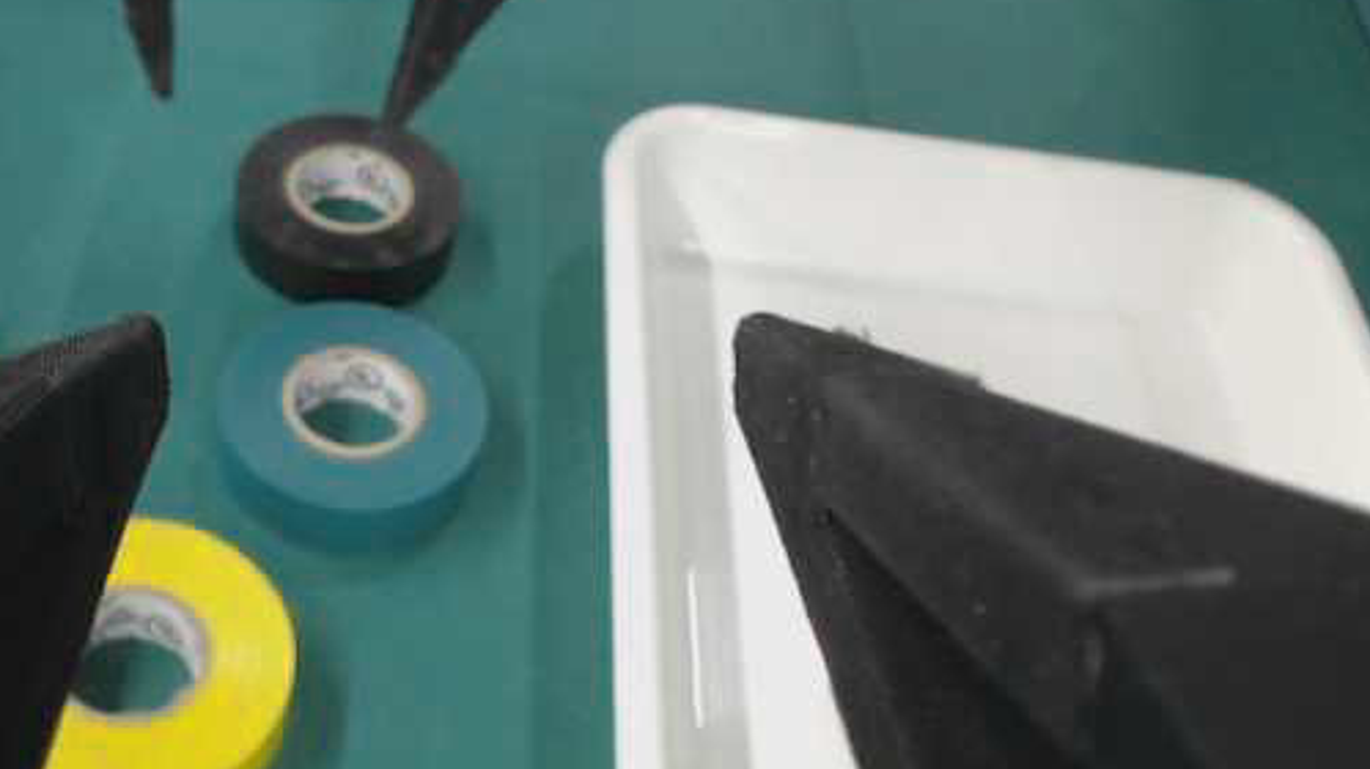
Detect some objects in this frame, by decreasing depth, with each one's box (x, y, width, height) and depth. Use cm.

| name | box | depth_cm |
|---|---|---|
| black tape roll | [236, 115, 225, 190] | 51.5 |
| blue tape roll | [217, 302, 272, 247] | 46.8 |

